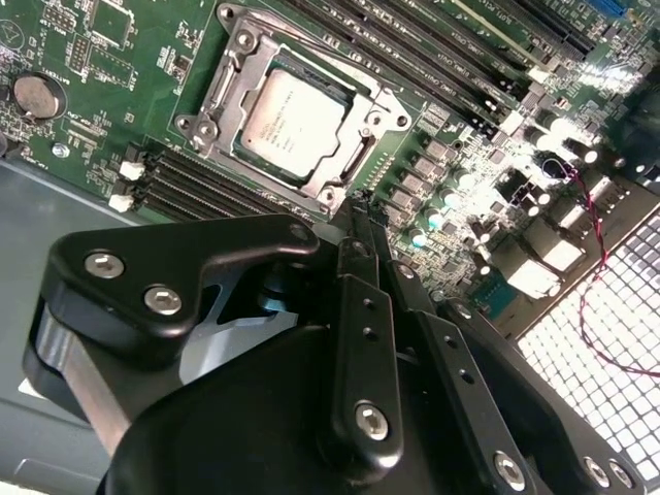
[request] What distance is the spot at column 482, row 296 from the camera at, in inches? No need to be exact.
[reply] About 10 inches
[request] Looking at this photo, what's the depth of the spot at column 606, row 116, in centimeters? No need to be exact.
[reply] About 20 centimeters
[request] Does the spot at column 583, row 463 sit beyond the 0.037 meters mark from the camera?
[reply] Yep
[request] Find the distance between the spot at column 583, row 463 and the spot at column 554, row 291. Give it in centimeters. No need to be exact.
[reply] About 16 centimeters
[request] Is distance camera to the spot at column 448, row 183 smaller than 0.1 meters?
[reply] Nope
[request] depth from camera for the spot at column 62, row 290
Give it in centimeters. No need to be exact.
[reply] About 7 centimeters
